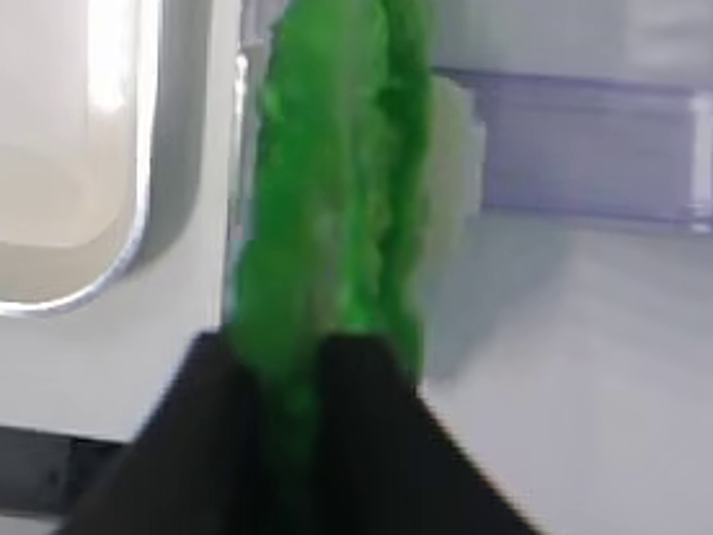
Question: How far away from the viewer does the spot at [696, 267] sit? A rough figure will do.
Answer: 12 inches

Question: distance from camera to the spot at [626, 414]? A rough figure will do.
Answer: 12 inches

Question: If I drew a straight line from the spot at [161, 200] to the spot at [696, 267], how long would it be? A rough figure will do.
Answer: 5 inches

Question: what depth is the spot at [254, 73] at
A rough figure will do.
Answer: 12 inches

Question: Camera distance of the spot at [182, 40]? A rough figure will do.
Answer: 12 inches

Question: Compute the depth of the spot at [267, 19] in camera coordinates. A rough figure will do.
Answer: 12 inches

